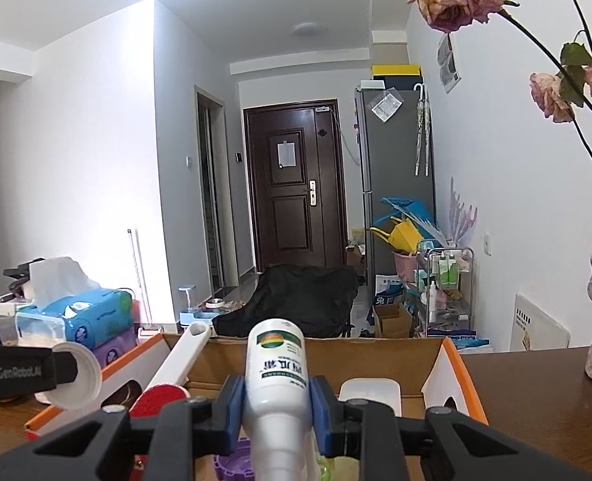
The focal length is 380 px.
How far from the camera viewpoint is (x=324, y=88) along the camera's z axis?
14.356ft

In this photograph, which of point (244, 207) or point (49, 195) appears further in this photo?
point (244, 207)

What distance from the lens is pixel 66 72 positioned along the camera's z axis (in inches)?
102.85

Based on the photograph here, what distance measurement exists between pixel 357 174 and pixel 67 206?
125.58 inches

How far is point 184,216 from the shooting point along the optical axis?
3055 millimetres

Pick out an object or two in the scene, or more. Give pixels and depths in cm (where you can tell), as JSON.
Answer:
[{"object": "white case", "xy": [371, 393]}, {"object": "cap", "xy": [82, 378], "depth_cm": 19.1}, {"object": "green label", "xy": [276, 373], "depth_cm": 13.1}, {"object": "red disc", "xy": [159, 398]}]

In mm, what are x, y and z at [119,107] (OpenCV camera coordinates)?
(-1324, -1063, 2579)

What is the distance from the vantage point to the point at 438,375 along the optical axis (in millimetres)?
335

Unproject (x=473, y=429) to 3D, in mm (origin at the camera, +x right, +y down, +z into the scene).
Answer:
(42, 42, 74)

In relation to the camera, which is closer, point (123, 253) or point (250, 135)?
point (123, 253)

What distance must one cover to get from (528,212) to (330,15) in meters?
2.91

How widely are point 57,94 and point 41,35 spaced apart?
636 millimetres

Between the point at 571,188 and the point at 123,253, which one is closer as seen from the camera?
the point at 571,188

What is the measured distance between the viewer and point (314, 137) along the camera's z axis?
454.8cm

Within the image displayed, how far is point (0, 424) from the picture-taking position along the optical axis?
311 mm

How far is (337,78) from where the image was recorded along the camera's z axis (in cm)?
432.7

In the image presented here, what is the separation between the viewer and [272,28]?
3.45 m

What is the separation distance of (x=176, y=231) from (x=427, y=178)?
1979 mm
